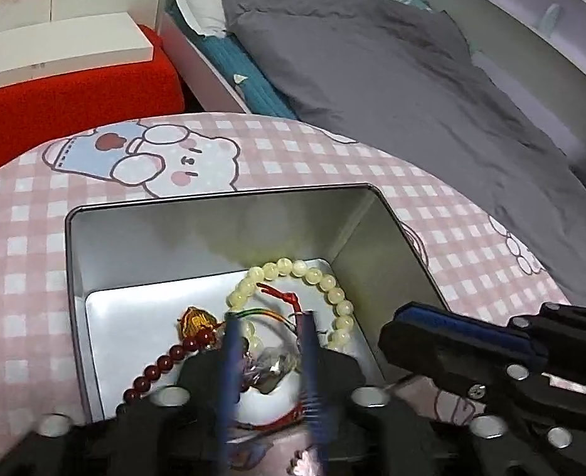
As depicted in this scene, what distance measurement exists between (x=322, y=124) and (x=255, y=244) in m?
0.631

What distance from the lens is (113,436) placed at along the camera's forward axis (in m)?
0.067

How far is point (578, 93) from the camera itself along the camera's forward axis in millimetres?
1101

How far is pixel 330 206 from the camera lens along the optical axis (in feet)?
0.619

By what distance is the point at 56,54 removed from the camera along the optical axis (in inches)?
31.21

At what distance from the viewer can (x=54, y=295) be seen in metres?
0.166

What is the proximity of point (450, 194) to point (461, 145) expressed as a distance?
0.589 m

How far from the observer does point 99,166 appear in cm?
22.2

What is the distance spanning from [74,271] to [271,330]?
0.335 feet

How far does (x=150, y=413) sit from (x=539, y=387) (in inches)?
3.98

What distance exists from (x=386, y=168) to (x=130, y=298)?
0.769 feet

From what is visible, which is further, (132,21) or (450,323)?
(132,21)

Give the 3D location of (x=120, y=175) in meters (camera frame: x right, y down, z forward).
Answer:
(-0.107, -0.039, 0.222)

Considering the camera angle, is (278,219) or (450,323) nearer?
(450,323)

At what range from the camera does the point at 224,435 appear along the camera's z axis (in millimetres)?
73

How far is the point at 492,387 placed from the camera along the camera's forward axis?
0.321 ft

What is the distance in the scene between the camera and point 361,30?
1074mm

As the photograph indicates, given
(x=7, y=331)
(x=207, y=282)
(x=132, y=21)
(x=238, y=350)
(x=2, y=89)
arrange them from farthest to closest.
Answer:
(x=132, y=21)
(x=2, y=89)
(x=207, y=282)
(x=7, y=331)
(x=238, y=350)

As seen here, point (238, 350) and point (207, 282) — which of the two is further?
point (207, 282)

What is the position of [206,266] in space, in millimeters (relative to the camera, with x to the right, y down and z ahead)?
(-43, 15, 191)

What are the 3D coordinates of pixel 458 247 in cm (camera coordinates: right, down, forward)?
(13.2, 0.8, 29.0)

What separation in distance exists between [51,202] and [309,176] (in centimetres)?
17.6

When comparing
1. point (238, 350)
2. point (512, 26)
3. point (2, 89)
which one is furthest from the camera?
point (512, 26)
